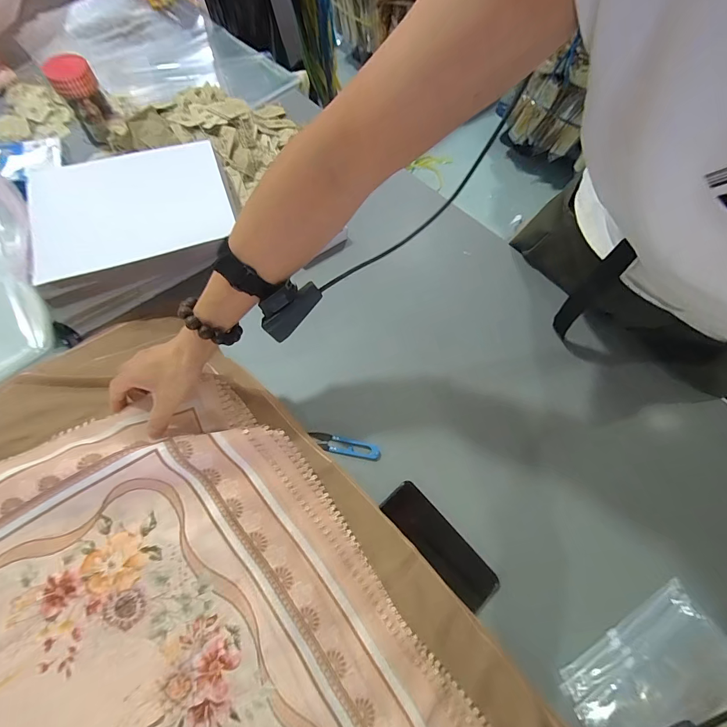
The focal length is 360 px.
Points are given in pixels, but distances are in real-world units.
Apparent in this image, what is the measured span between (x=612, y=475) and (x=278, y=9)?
4.153ft

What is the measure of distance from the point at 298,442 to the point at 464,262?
18.25 inches

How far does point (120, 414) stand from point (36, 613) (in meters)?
0.208

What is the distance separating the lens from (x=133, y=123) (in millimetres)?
655

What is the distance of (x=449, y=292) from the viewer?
0.718 metres

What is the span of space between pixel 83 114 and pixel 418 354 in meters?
0.774

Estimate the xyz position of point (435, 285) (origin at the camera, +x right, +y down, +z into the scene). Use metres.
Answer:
(0.143, -0.153, 0.716)

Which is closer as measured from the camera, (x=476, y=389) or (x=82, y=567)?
(x=82, y=567)

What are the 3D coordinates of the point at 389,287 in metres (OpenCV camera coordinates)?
(0.052, -0.150, 0.711)

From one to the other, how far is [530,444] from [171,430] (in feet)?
1.616

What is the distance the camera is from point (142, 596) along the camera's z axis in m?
0.377

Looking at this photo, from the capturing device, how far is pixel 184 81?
0.768 metres

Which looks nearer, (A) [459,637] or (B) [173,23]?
(A) [459,637]

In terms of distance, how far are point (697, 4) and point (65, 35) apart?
47.64 inches

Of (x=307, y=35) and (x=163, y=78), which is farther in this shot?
(x=307, y=35)

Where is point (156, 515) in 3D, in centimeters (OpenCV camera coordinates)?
(-23.6, 17.4, 41.4)

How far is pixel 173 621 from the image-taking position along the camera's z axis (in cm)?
37.1

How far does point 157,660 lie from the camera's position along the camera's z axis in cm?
35.8

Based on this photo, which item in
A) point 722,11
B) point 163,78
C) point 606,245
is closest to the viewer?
point 722,11

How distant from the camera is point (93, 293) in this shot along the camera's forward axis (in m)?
0.560

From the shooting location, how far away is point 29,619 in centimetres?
36.6

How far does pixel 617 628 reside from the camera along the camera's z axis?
17.36 inches

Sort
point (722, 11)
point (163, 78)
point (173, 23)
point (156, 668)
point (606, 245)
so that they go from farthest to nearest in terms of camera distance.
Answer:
point (173, 23) → point (163, 78) → point (606, 245) → point (156, 668) → point (722, 11)
